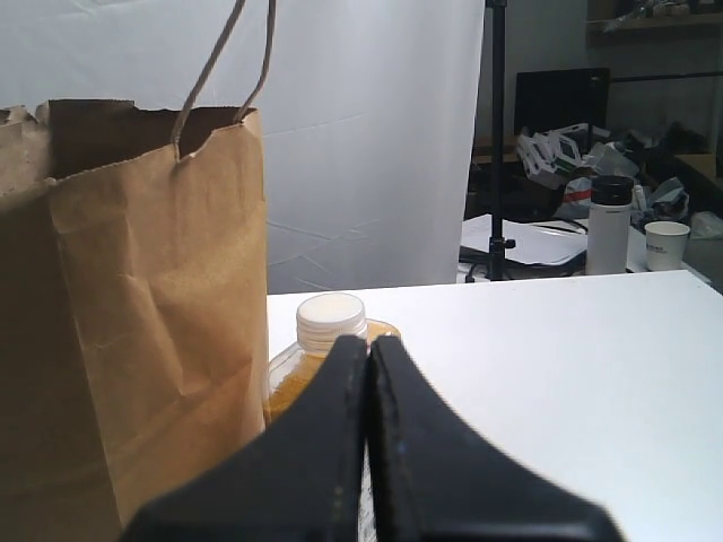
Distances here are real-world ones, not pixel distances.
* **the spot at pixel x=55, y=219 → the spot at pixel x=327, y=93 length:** 84.7 cm.
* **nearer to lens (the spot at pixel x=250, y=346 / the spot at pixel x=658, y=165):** The spot at pixel x=250, y=346.
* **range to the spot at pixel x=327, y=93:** 100.1 cm.
